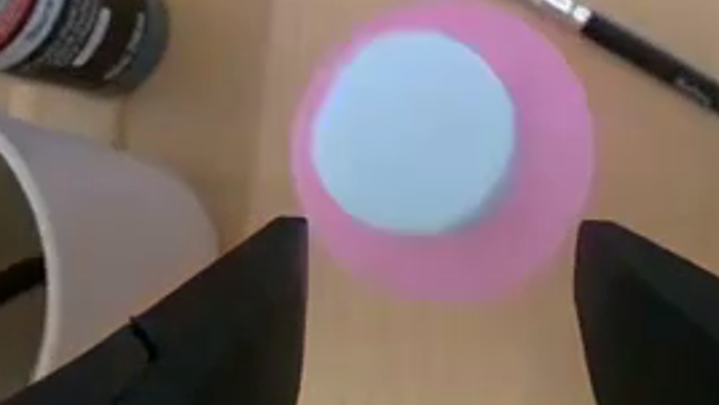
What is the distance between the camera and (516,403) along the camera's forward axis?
271 millimetres

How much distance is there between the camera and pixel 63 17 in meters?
0.232

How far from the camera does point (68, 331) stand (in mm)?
171

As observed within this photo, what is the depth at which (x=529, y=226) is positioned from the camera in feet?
0.441

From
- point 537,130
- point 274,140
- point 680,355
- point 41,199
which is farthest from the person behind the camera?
point 274,140

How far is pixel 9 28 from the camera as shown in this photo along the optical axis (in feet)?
0.710

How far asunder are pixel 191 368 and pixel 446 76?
6.1 cm

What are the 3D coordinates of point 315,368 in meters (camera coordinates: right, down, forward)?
(-0.014, 0.052, 0.284)

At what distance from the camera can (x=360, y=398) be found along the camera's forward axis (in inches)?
11.05

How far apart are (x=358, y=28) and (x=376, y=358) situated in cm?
10.5

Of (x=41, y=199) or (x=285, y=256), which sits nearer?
(x=285, y=256)

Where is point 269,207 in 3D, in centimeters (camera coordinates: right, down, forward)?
(-2.9, 0.1, 28.6)

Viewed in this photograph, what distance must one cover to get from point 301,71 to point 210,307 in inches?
8.29

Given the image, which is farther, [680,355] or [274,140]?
[274,140]

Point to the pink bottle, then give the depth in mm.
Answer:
[446,154], 114 mm

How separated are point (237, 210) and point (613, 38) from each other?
131 millimetres

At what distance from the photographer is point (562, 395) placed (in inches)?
10.55

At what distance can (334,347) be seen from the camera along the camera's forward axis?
0.927 feet
